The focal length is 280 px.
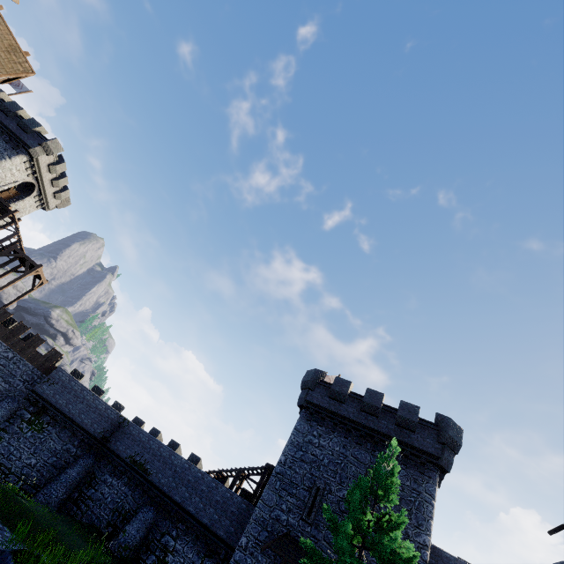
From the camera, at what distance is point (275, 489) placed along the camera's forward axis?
1888 centimetres

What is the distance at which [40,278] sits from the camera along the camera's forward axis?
102ft

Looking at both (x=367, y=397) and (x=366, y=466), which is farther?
(x=367, y=397)

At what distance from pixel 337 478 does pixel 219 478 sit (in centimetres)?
1339

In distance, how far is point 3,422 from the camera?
79.0 feet

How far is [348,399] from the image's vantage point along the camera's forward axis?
72.9 ft

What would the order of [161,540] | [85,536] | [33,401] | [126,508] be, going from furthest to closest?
1. [33,401]
2. [126,508]
3. [161,540]
4. [85,536]

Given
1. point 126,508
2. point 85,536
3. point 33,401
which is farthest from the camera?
point 33,401

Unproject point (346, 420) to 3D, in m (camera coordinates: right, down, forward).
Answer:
(4.86, 10.41, 21.14)

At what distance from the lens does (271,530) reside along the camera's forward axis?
56.7 feet

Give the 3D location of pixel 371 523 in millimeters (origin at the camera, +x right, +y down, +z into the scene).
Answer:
(3397, 9155, 10711)

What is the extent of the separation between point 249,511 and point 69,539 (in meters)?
11.0

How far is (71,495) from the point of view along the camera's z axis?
78.5 ft

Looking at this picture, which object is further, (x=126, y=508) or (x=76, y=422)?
(x=76, y=422)

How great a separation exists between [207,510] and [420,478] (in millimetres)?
15493

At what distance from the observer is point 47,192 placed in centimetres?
3606

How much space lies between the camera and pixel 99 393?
31.3 meters

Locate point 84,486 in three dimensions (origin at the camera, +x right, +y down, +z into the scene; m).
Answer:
(-17.05, 17.65, 24.30)

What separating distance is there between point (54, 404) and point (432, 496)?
31.4m

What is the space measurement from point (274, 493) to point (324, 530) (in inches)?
143

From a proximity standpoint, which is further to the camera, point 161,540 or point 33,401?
point 33,401

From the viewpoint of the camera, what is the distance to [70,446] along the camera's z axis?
2564 cm

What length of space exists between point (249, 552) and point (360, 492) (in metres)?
10.8
